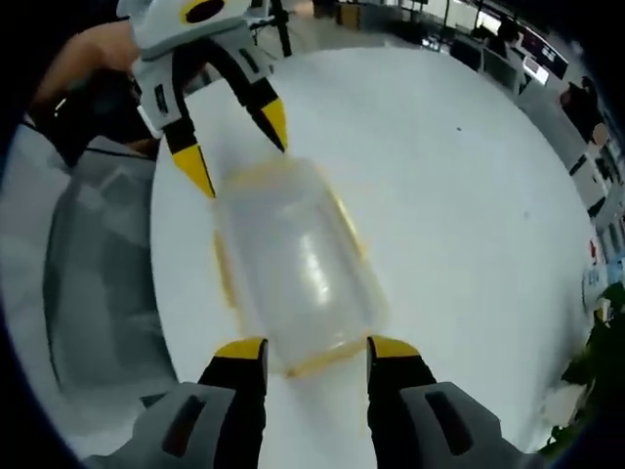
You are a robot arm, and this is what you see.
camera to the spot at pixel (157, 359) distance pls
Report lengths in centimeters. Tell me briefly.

The spot at pixel (157, 359) is at a depth of 18.6 cm.

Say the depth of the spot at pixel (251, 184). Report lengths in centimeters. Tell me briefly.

The z-distance from the camera to the spot at pixel (251, 184) is 26.9 cm.

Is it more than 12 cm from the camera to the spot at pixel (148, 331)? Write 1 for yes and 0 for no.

1

